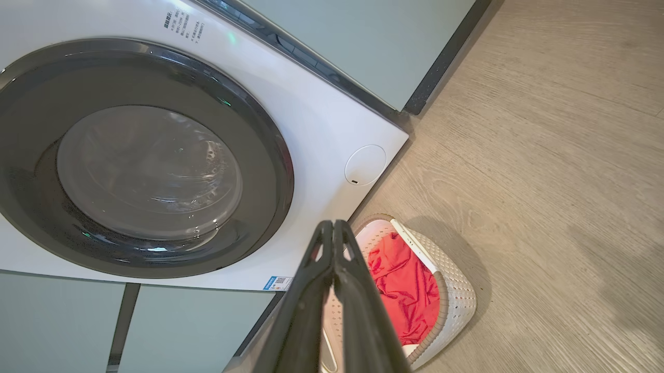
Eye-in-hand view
Is it the surface at (284, 160) or the surface at (218, 86) that's closer to the camera?

The surface at (218, 86).

Is the surface at (556, 150) more distant from the camera than 24 inches? True or false?

False.

Which one's further back, the surface at (288, 120) or the surface at (465, 301)?

The surface at (288, 120).

camera-to-surface at (493, 59) minus camera-to-surface at (441, 263)?

6.0 inches.

How far from the surface at (284, 160) is the surface at (465, 301)?

14.8 inches.

